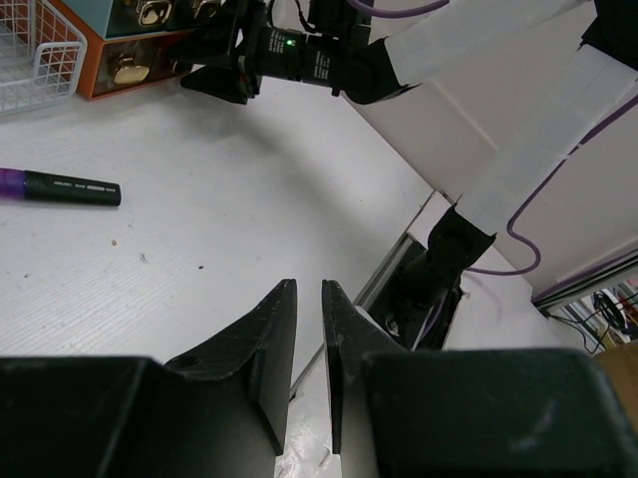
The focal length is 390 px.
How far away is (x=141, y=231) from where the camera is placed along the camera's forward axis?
368mm

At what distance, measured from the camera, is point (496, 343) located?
0.600 meters

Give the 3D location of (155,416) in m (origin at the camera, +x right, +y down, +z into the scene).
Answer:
(-0.017, 0.018, 0.039)

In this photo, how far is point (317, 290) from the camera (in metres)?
0.454

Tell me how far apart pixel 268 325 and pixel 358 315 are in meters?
0.024

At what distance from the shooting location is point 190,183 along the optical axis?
435mm

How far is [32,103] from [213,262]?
232 mm

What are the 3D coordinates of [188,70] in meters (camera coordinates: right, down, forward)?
(-0.179, -0.236, 0.523)

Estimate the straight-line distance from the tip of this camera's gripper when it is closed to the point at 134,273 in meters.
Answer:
0.251

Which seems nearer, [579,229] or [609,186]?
[609,186]

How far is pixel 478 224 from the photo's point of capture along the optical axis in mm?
430

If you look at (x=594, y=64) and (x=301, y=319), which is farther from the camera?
(x=301, y=319)

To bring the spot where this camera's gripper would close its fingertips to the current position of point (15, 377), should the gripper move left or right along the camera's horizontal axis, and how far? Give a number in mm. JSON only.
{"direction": "left", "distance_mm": 21}

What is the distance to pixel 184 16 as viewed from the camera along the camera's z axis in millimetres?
426

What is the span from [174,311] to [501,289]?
22.97 inches

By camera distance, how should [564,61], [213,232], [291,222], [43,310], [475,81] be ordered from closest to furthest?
1. [43,310]
2. [213,232]
3. [291,222]
4. [564,61]
5. [475,81]

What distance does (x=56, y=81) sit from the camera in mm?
399

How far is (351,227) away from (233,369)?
0.498 meters

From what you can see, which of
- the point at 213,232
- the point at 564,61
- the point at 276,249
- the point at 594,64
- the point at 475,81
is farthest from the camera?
the point at 475,81

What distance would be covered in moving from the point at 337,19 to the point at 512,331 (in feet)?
1.774

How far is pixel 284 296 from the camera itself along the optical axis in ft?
0.411

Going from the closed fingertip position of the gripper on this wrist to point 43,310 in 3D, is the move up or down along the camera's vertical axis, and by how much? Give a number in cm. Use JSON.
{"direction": "down", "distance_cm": 3.3}

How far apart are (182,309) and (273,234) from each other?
0.149 metres

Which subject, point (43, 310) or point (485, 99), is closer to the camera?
point (43, 310)

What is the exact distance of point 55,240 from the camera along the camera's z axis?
1.048 feet

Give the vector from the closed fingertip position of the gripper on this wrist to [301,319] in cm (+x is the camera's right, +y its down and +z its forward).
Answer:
(-1.6, 6.4, 26.9)

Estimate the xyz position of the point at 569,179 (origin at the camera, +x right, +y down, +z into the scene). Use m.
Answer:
(0.428, -0.112, 0.667)
